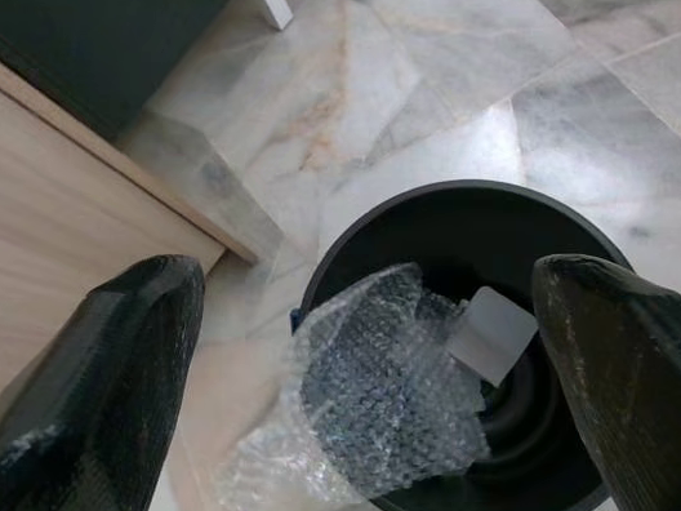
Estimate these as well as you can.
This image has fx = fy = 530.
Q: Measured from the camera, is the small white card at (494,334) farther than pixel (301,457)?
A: Yes
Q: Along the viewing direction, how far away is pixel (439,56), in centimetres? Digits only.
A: 86.4
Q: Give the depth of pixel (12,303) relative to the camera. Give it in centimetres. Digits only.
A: 51.1
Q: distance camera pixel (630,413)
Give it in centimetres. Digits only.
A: 7.4
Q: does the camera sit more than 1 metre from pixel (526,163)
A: No
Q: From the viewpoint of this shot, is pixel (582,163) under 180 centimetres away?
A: Yes
